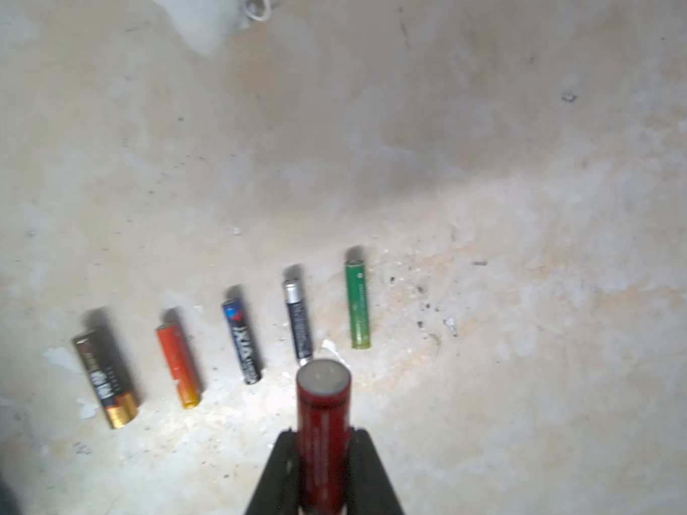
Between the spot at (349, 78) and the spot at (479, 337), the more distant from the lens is the spot at (479, 337).
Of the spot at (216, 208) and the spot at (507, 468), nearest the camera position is the spot at (216, 208).
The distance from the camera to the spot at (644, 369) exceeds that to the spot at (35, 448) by 40 mm.
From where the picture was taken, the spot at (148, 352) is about 170 mm away.
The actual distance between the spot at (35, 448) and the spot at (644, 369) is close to 343 mm.
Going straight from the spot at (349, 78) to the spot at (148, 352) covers 165 mm.
